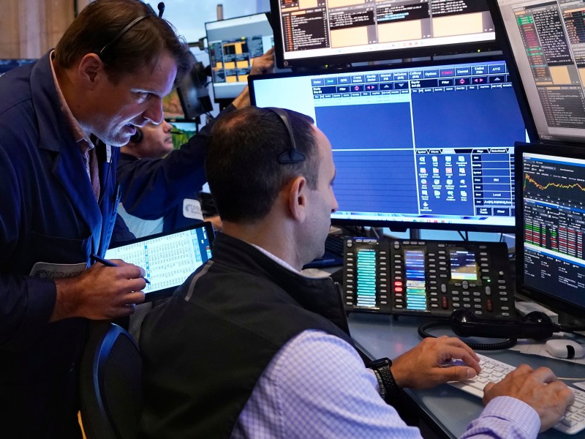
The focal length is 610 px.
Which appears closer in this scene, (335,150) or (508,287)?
(508,287)

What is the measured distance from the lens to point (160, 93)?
58.6 inches

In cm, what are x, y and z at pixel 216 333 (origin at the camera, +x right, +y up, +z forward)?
(-12, -17, 93)

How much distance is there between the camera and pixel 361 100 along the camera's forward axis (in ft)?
5.95

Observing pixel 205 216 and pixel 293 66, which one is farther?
pixel 205 216

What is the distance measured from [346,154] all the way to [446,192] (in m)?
0.33

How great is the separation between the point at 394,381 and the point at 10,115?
996 millimetres

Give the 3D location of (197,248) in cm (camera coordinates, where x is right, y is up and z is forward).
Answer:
(-29, -9, 183)

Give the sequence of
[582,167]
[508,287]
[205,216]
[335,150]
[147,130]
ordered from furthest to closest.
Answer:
[205,216] > [147,130] > [335,150] > [508,287] > [582,167]

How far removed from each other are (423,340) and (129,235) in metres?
1.12

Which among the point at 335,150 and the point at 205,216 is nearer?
the point at 335,150

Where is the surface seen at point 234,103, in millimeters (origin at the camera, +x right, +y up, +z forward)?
(-208, 414, 2181)

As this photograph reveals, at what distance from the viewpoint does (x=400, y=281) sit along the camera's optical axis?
5.43 ft

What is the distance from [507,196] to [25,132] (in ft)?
3.98

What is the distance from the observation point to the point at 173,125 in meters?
3.70

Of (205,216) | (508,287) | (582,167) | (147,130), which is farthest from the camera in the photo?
(205,216)

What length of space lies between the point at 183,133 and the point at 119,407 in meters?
2.88

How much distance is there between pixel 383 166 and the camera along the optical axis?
1.82 m

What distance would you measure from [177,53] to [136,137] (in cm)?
132

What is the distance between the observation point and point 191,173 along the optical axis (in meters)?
2.20

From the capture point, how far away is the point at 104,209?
1651mm

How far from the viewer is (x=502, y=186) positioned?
1.65 m

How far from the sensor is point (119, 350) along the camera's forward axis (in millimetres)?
1056
